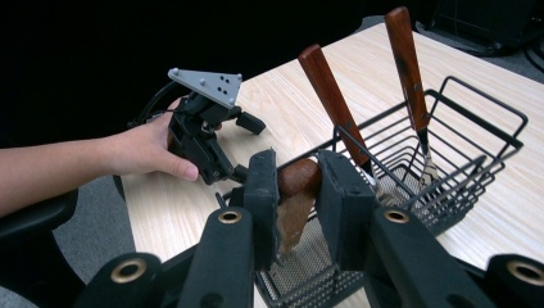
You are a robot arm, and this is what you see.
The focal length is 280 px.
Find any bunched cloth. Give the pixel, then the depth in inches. This photo doesn't show any bunched cloth.
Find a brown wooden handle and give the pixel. 298,179
